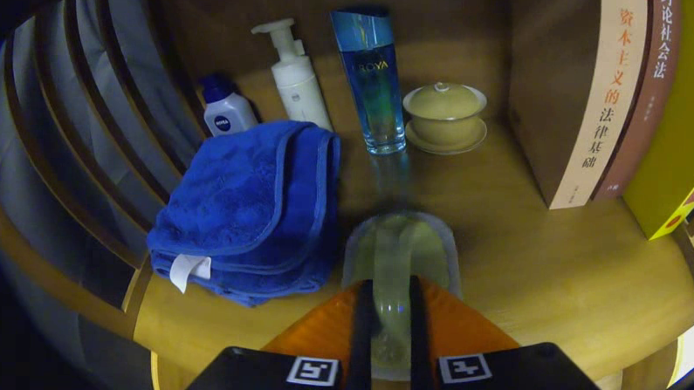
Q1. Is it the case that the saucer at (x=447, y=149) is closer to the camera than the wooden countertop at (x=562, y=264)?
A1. No

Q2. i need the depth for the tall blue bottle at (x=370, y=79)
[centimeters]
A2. 24.1 centimeters

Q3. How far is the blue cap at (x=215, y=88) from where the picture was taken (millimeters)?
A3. 300 millimeters

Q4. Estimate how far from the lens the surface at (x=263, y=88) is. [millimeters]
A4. 331 millimeters

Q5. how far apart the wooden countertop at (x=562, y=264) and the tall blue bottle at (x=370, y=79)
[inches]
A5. 9.8 inches

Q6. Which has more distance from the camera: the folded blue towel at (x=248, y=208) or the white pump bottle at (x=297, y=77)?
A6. The white pump bottle

